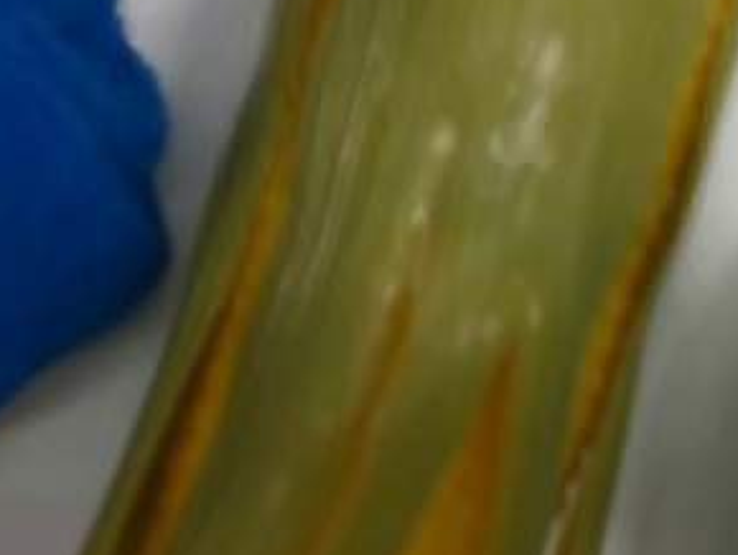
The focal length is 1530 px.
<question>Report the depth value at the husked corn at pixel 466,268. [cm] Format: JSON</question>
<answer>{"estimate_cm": 14.3}</answer>
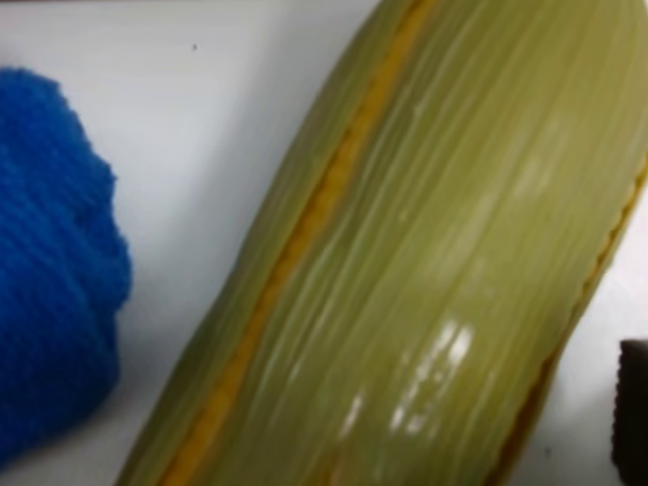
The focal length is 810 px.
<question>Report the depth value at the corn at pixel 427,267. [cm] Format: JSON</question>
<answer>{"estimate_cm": 9.6}</answer>
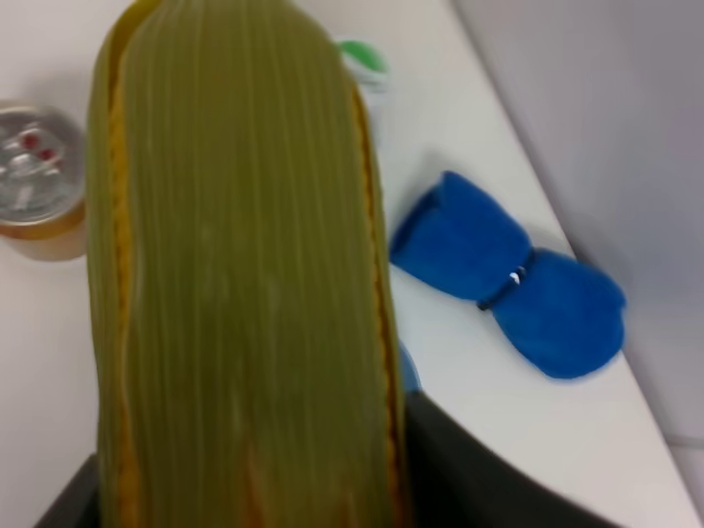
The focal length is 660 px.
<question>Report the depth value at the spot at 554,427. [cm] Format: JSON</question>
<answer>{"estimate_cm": 44.7}</answer>
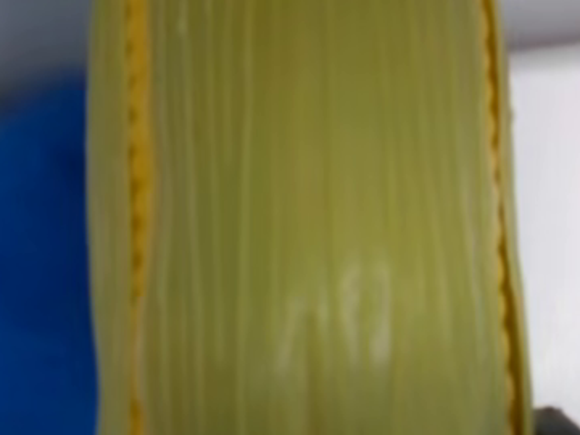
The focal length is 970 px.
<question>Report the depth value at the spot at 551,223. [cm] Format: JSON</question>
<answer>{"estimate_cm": 22.8}</answer>
